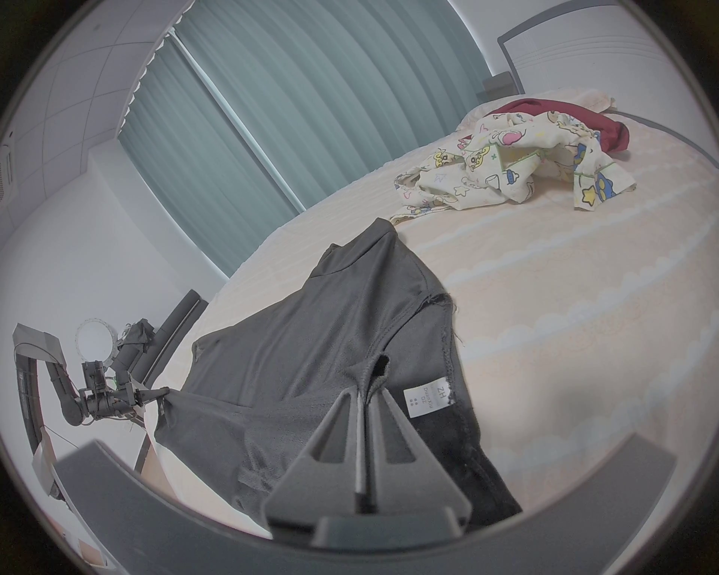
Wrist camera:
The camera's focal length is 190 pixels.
From where the picture was taken, the spot at x=236, y=191 is about 153.0 cm away.
The camera is separated from the spot at x=263, y=446 by 13.4 cm.
In terms of distance to the camera, between the spot at x=409, y=328 and the spot at x=488, y=182 the larger belongs to the spot at x=488, y=182.
In camera coordinates, the spot at x=500, y=219 has a depth of 19.8 cm.
